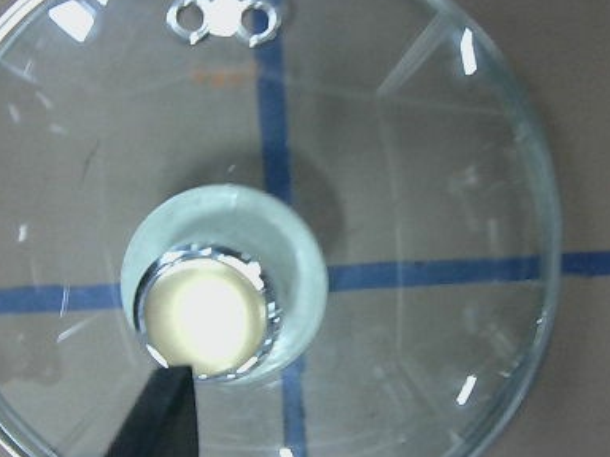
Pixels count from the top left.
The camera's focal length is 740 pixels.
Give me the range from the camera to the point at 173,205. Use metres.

Depth: 0.233 metres.

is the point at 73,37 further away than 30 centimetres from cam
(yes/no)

No

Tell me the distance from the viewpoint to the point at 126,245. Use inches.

Its depth is about 10.8 inches.

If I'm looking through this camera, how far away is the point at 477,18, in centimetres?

24.3 centimetres from the camera.

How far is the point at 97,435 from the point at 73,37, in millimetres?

Just about 149 millimetres.

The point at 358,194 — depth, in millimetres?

Close to 263 millimetres.

